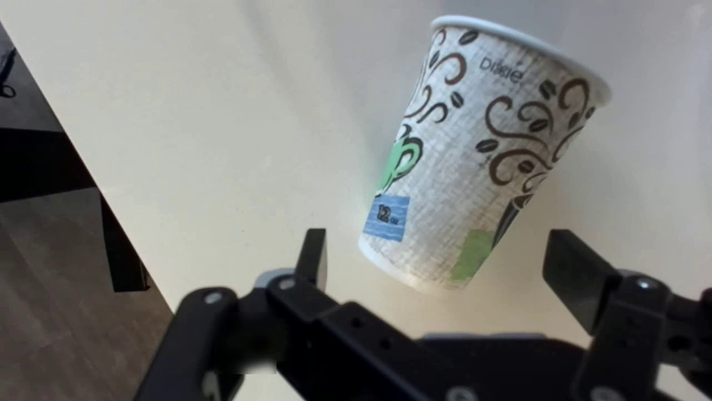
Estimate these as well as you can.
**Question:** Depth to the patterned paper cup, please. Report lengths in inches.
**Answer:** Roughly 6.7 inches.

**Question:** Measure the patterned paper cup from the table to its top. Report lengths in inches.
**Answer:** Roughly 3.2 inches.

